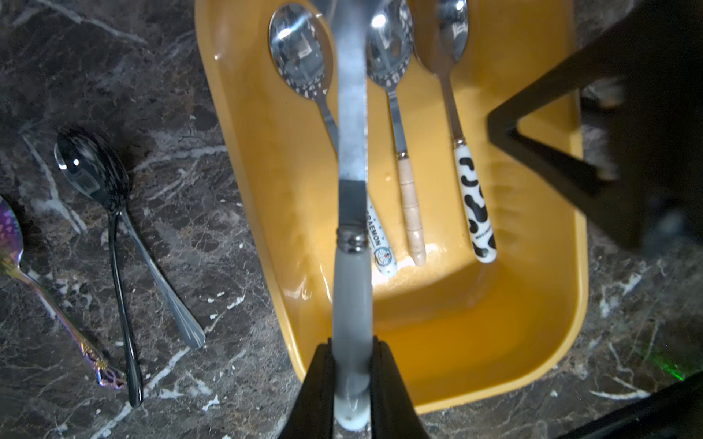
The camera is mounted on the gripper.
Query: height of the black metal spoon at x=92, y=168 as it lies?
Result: 23 millimeters
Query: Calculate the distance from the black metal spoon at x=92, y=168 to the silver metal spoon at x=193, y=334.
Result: 132 millimeters
